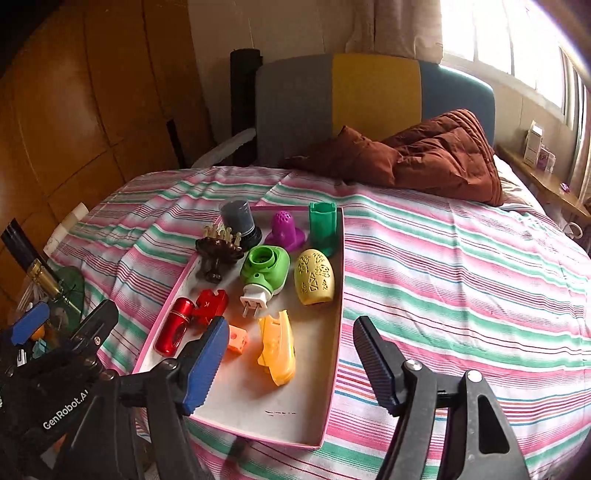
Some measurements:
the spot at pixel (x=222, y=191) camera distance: 47 cm.
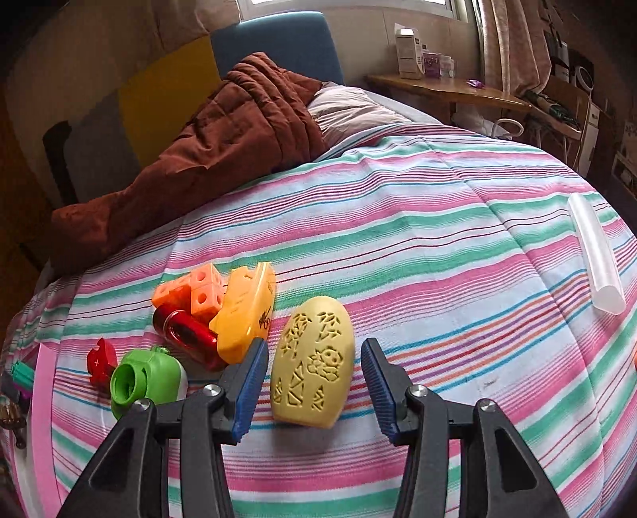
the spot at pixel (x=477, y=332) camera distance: 12 cm.
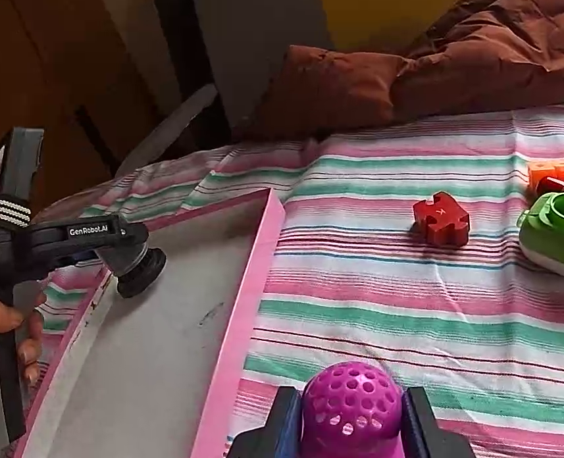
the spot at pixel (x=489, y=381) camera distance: 17 cm.
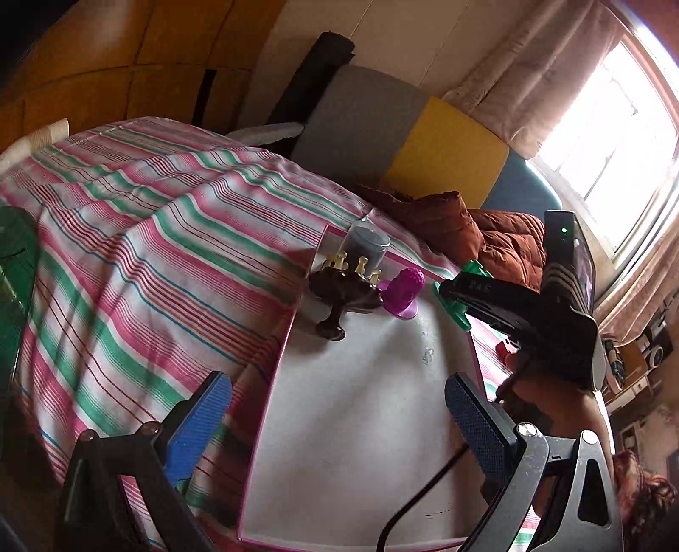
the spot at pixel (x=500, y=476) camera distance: 6 cm.
